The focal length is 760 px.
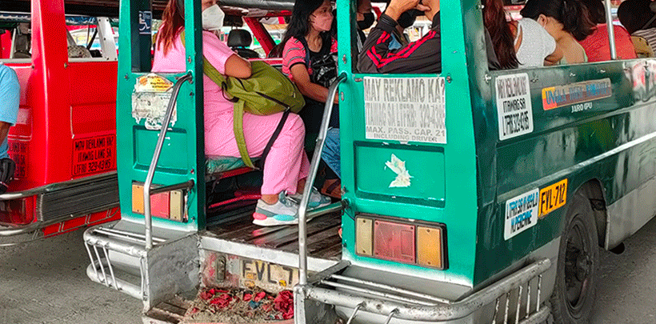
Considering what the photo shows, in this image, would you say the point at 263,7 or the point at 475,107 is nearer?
the point at 475,107

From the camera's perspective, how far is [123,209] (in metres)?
3.93

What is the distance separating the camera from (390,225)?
3.05 meters

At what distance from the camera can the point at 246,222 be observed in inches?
155

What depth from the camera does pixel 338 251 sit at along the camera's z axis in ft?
11.1

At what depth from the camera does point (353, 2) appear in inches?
122

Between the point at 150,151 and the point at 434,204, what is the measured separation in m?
1.58

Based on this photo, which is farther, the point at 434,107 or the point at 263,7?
the point at 263,7

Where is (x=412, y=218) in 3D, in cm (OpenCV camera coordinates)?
(33, 22, 302)

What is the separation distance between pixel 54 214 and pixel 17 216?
0.23m

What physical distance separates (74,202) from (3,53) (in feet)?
9.31

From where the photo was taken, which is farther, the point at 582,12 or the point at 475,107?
the point at 582,12

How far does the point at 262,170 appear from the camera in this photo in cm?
456

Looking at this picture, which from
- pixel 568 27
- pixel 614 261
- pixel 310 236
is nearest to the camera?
pixel 310 236

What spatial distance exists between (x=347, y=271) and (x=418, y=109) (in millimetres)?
717

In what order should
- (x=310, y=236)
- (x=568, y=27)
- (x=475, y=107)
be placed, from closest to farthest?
(x=475, y=107), (x=310, y=236), (x=568, y=27)

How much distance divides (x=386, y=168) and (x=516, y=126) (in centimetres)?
54

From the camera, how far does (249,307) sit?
3.42 m

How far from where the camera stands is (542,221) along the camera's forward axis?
3380 millimetres

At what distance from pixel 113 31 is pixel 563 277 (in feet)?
16.1

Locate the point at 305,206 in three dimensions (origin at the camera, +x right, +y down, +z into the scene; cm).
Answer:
(-9, 16, 283)

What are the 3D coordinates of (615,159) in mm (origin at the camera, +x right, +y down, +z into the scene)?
(1525, -16, 4200)

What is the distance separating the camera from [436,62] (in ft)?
10.0
